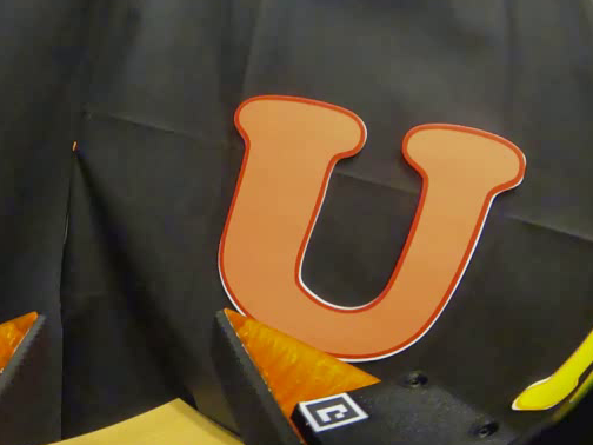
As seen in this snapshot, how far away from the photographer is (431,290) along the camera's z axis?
13.37 inches

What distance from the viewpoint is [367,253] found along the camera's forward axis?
366 millimetres

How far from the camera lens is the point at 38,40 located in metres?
0.397

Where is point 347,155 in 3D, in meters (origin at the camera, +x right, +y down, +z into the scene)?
(0.052, -0.070, 0.366)

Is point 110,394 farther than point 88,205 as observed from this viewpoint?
Yes

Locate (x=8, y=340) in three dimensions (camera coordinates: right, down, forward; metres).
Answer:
(-0.093, 0.054, 0.098)

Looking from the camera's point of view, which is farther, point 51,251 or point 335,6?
point 51,251

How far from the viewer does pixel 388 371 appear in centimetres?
35.7

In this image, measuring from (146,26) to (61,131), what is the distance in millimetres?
234

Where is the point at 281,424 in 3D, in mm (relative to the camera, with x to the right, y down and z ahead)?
(2, 57, 83)

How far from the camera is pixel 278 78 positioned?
394 mm

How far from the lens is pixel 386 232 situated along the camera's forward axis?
14.09 inches

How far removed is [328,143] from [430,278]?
18.0 centimetres

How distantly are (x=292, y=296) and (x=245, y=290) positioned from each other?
0.059 meters

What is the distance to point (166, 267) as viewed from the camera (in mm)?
469

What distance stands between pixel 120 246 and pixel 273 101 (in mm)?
319

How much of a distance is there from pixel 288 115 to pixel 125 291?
1.247 ft

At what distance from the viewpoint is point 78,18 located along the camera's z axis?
1.406ft

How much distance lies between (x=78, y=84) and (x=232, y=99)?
0.902ft

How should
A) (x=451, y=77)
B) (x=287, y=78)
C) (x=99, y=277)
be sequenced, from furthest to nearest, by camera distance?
(x=99, y=277) → (x=287, y=78) → (x=451, y=77)

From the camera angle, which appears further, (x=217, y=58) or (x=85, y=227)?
(x=85, y=227)

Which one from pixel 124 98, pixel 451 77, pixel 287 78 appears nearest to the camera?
pixel 451 77

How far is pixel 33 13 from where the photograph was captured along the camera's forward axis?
1.222 feet
